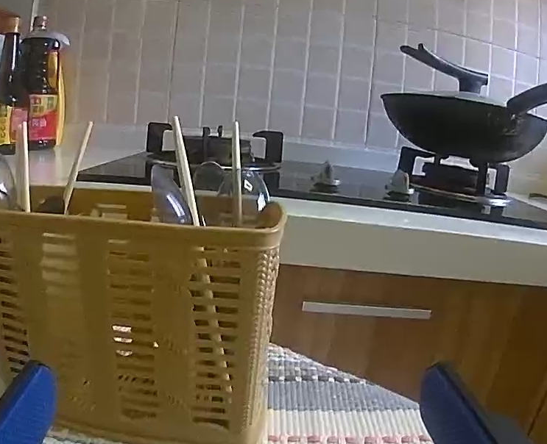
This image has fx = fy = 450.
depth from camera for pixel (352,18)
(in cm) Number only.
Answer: 94
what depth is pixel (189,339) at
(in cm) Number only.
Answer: 23
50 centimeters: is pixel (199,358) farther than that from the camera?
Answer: Nope.
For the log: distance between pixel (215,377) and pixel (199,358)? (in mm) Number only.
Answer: 15
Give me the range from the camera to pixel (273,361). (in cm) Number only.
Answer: 36
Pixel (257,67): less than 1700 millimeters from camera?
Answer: Yep.
